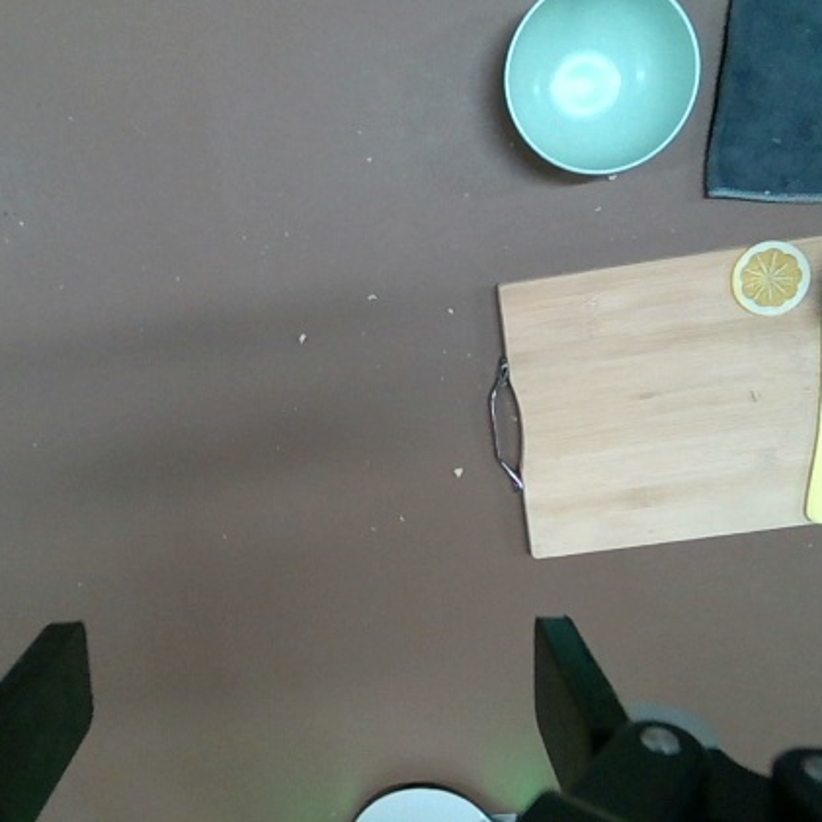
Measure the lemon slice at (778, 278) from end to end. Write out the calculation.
True size ≈ 5.8 cm
Edge pixels: (733, 278), (809, 278)
Size in pixels = 809 − 733 = 76 px
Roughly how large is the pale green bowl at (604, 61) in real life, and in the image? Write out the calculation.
True size ≈ 13.6 cm
Edge pixels: (530, 145), (675, 0)
Size in pixels = √((675 − 530)² + (145 − 0)²) = 205 px
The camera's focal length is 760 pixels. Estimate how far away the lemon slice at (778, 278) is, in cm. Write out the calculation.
Depth = focal length × true size ÷ size in pixels = 760 × 5.8 ÷ 76 = 58.0 cm
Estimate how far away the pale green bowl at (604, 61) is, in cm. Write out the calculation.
Depth = focal length × true size ÷ size in pixels = 760 × 13.6 ÷ 205 = 50.4 cm
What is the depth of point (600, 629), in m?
0.664
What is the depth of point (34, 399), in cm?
64.7
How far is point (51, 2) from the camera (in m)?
0.578
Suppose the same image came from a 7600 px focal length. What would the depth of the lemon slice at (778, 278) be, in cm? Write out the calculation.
Depth = focal length × true size ÷ size in pixels = 7600 × 5.8 ÷ 76 = 580.0 cm
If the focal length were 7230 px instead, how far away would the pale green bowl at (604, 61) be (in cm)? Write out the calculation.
Depth = focal length × true size ÷ size in pixels = 7230 × 13.6 ÷ 205 = 479.6 cm
